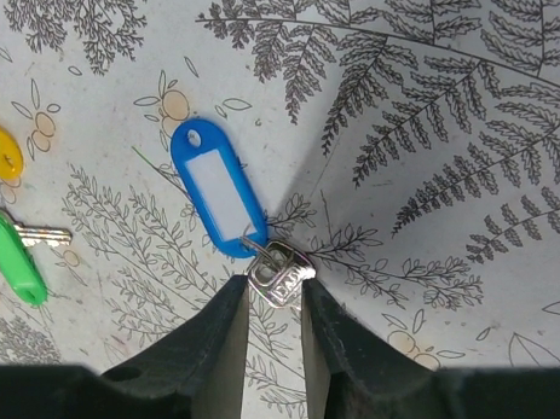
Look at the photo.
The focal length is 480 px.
Q1. Next: the spot at (532, 251) or the single blue tag near (220, 187), which is closer to the camera?
A1. the spot at (532, 251)

Q2. Calculate the distance from the spot at (532, 251) to the single blue tag near (220, 187).
A2. 9.3 centimeters

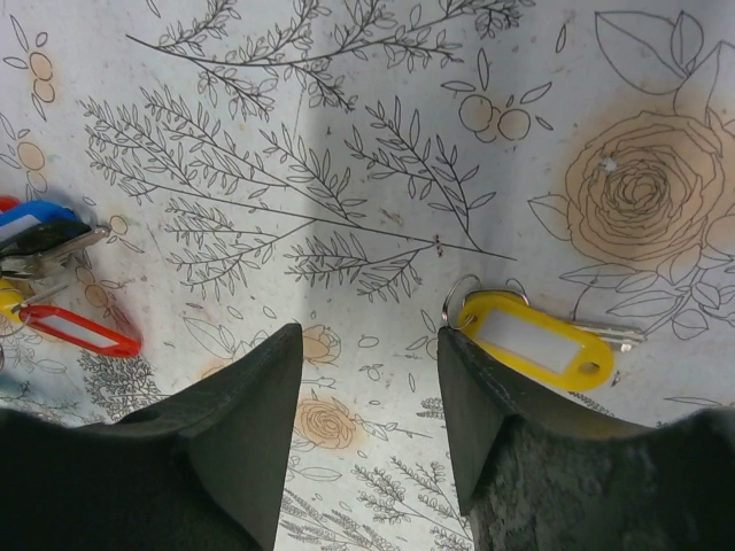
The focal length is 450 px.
Q3. Next: the spot at (148, 389) or the spot at (397, 194), which is closer to the camera?
A3. the spot at (397, 194)

Q4. Calculate the distance from the red tag near (82, 331) to the spot at (310, 389).
A4. 9.7 centimeters

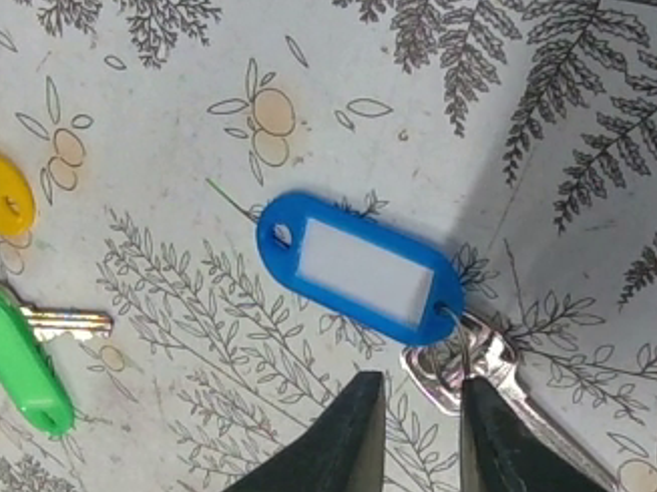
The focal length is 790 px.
Q5. Next: the spot at (386, 310) or the spot at (31, 466), which is closer to the camera?
A5. the spot at (386, 310)

Q6. Calculate the distance from the spot at (418, 125) to the spot at (31, 466).
A6. 18.6 centimeters

